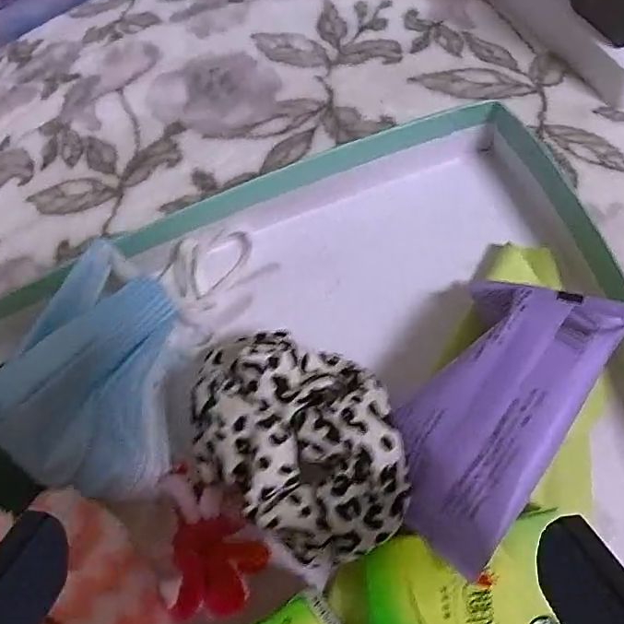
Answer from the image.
measured distance the black-and-white leopard scrunchie at (295, 426) to the tray at (371, 235) (cm): 10.1
farther object (the floral blanket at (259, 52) | the tray): floral blanket
the black-and-white leopard scrunchie length estimate (cm): 8.1
the black-and-white leopard scrunchie aperture needed (cm): 5.4
